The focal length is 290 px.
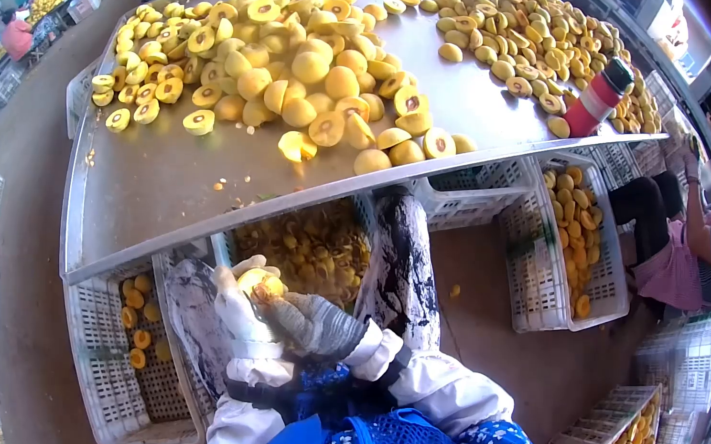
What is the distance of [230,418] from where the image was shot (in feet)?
0.84

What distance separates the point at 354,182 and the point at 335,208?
0.32 metres

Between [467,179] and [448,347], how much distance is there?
21.53 inches

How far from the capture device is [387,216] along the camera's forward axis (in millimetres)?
459

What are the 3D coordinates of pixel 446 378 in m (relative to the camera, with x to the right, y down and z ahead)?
(0.114, 0.180, 0.300)

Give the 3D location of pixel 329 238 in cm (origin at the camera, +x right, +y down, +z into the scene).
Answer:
(-6.2, 4.0, 70.6)

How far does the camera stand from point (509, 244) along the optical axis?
34.14 inches

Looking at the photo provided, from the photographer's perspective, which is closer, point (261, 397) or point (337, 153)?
point (261, 397)

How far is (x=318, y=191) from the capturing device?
1.364ft

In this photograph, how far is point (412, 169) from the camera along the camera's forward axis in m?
0.45

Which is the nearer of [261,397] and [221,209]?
[261,397]

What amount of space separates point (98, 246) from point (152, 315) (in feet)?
1.30

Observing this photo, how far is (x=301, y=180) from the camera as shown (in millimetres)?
494

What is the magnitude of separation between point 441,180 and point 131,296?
107.1 centimetres

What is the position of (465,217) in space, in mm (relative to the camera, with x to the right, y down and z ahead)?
(328, -20, 831)

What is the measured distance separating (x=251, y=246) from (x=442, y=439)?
613 millimetres

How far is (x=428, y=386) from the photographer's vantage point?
289 millimetres

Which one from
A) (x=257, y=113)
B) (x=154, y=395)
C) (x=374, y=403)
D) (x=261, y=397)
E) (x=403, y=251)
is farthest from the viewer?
(x=154, y=395)

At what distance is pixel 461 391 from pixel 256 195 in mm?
413

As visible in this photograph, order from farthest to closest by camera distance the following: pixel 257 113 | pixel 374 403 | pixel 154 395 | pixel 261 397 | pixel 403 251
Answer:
pixel 154 395, pixel 257 113, pixel 403 251, pixel 374 403, pixel 261 397

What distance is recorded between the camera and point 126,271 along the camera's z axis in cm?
69.4

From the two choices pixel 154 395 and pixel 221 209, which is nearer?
pixel 221 209

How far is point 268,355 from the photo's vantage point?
0.31 m
